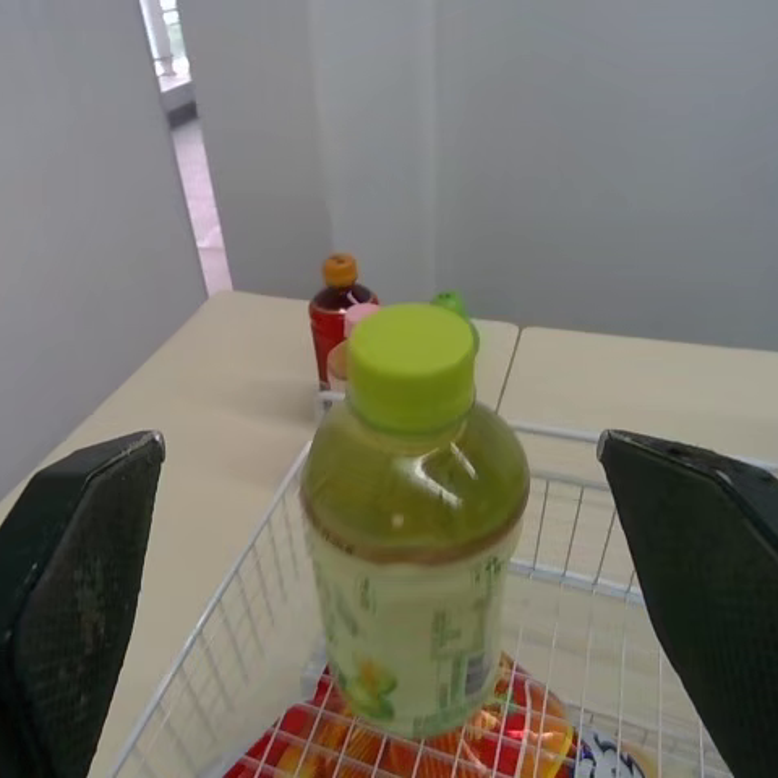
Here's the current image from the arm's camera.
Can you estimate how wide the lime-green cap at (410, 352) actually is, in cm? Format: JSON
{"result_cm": 2.6}

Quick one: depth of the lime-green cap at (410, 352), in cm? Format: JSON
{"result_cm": 13.2}

